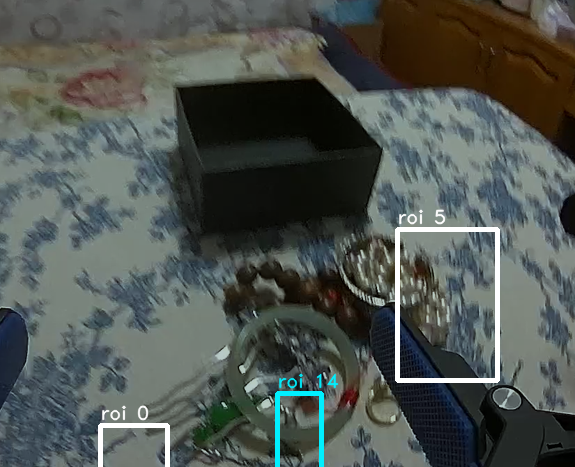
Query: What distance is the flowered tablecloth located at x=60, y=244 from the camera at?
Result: The flowered tablecloth located at x=60, y=244 sits about 265 mm away.
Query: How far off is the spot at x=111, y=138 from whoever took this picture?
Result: Estimated at 365 mm.
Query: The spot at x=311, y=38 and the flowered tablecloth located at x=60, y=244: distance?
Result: Around 1394 mm, point to point.
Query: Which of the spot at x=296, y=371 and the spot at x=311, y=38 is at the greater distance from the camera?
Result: The spot at x=311, y=38 is deeper.
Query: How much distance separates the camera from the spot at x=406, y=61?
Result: That's 1820 mm.
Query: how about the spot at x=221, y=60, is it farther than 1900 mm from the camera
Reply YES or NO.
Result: NO.
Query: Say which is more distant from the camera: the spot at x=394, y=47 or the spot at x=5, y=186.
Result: The spot at x=394, y=47 is the more distant one.
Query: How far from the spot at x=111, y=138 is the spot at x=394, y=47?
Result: Close to 1834 mm.
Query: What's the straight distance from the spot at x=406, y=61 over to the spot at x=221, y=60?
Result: ~986 mm
